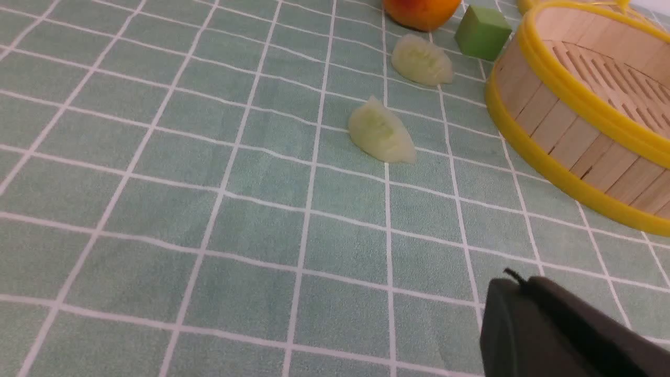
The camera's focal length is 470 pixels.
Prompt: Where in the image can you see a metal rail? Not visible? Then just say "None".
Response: None

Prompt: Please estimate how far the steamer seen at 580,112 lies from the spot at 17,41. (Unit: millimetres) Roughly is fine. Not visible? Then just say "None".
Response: 365 mm

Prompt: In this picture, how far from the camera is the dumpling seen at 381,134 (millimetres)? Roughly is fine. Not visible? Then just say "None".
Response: 311 mm

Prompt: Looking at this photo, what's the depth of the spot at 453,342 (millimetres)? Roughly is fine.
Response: 234 mm

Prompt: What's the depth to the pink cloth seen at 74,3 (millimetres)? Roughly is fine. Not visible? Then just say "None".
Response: None

